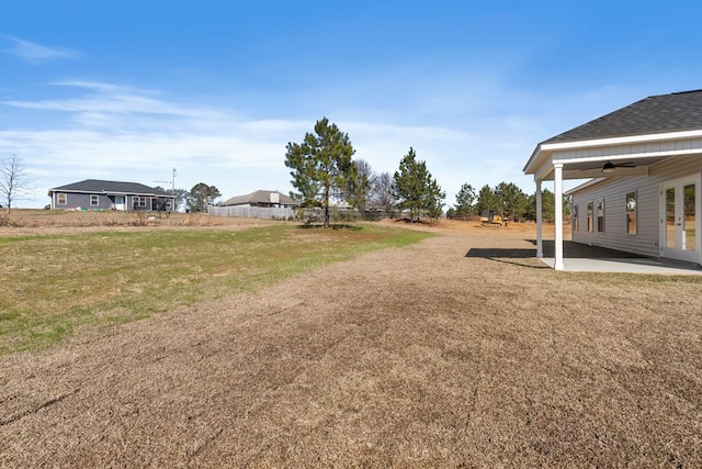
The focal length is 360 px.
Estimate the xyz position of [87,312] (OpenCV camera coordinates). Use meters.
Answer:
(-4.16, 1.23, 5.61)

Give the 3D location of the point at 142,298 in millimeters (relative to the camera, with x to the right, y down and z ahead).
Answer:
(-3876, 1180, 6602)

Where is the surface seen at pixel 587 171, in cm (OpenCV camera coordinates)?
(841, -222, 1266)

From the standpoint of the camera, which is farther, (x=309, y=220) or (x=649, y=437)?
(x=309, y=220)

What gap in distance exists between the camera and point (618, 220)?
48.8 feet

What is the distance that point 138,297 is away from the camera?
668cm

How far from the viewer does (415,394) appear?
2.94 metres

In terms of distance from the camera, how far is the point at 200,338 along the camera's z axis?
4414mm

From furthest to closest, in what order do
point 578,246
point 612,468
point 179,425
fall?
1. point 578,246
2. point 179,425
3. point 612,468

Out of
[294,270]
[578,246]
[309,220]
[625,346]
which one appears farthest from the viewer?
[309,220]

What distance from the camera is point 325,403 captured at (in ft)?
9.25

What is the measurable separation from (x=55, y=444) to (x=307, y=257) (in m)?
10.8

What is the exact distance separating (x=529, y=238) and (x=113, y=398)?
25.0 m

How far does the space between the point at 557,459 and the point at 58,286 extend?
28.0ft

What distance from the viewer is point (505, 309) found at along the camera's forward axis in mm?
5586

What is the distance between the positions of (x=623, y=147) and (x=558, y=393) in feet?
27.0

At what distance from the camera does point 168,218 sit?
2828 centimetres

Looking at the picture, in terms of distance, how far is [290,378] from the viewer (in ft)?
10.7

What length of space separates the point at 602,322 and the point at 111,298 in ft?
26.2

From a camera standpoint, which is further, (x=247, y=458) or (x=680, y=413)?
(x=680, y=413)

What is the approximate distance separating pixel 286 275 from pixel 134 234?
31.6ft

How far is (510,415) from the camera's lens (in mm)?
2602

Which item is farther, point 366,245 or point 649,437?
point 366,245
